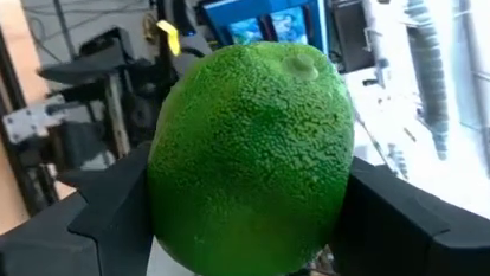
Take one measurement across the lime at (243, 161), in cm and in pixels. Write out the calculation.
Actual span: about 4.4 cm
Edge pixels: (148, 161), (352, 161)
Apparent span = 352 - 148 = 204 px
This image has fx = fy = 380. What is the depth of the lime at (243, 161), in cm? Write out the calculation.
Distance = focal length * actual span / apparent span = 380 * 4.4 / 204 = 8.2 cm
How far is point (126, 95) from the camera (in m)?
0.37
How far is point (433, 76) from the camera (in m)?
4.20
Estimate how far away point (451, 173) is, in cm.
429.8
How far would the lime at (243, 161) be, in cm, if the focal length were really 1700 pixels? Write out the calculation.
Distance = focal length * actual span / apparent span = 1700 * 4.4 / 204 = 36.7 cm
